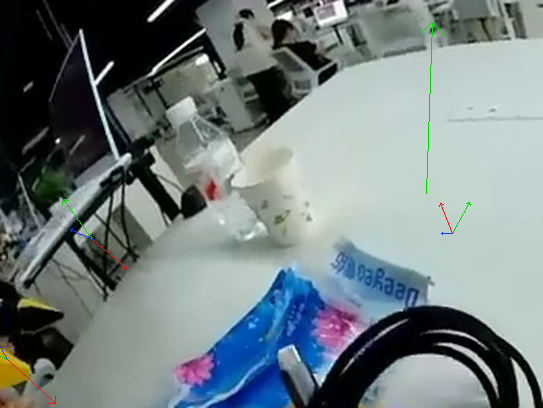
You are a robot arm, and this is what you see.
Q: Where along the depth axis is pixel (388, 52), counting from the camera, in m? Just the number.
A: 2.415
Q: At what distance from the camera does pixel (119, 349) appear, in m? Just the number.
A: 0.341
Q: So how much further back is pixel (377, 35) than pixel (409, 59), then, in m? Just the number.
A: 1.579
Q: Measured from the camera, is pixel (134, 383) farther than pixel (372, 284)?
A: Yes.
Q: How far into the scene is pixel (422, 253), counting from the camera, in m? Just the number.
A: 0.237
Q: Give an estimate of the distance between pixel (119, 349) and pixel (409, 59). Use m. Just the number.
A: 0.963
